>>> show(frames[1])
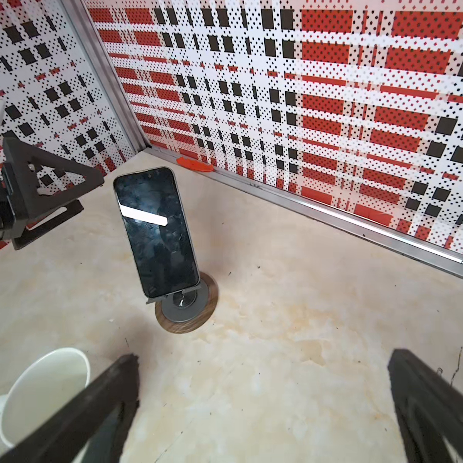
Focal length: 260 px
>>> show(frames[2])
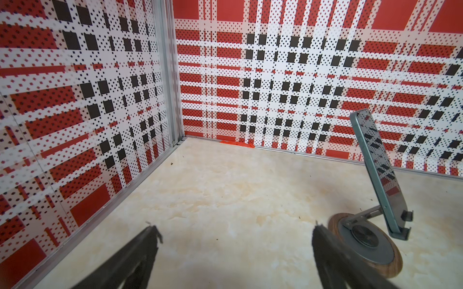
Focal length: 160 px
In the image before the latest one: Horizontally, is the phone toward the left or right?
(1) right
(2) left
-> 2
